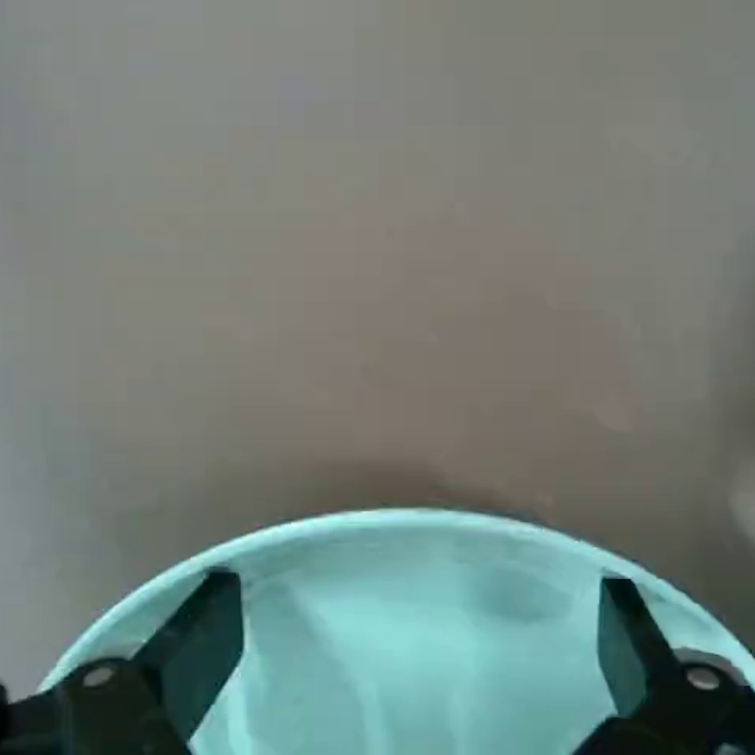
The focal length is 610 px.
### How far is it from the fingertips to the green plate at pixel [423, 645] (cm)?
Approximately 1.6 centimeters.

